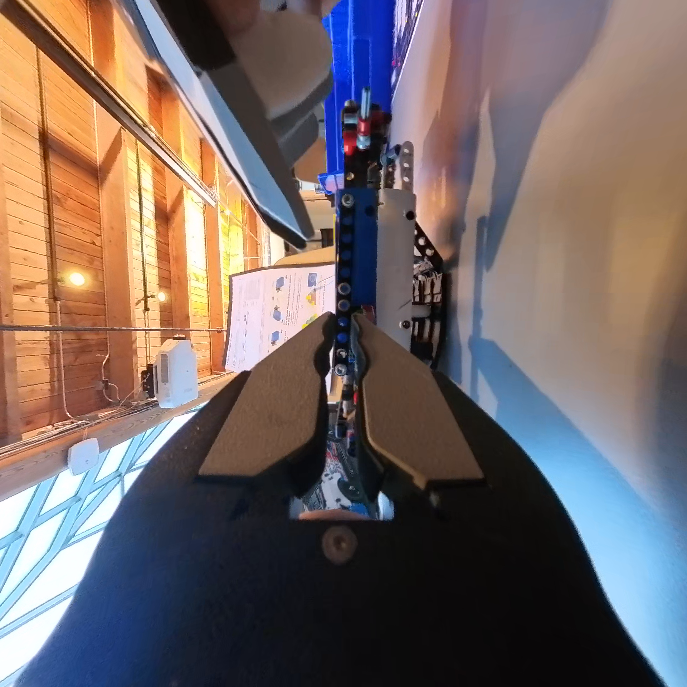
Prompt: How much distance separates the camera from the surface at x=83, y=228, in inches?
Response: Roughly 119.6 in

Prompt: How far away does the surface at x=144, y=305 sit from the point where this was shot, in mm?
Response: Roughly 3882 mm

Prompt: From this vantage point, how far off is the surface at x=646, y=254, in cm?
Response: Roughly 6.2 cm

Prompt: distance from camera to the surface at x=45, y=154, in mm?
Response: Roughly 2658 mm

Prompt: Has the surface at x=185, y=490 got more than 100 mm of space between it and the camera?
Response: No

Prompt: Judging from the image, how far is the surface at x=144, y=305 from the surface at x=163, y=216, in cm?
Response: Roughly 152.6 cm

